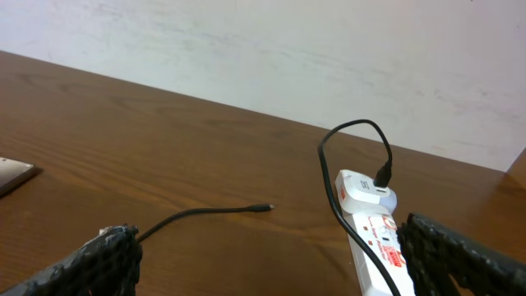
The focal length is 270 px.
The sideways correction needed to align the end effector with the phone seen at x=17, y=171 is 285mm to the left.
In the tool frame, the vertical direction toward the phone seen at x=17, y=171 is down.
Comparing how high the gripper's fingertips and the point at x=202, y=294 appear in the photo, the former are higher.
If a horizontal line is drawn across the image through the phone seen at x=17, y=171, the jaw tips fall below it.
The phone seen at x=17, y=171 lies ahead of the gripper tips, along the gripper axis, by 195mm.
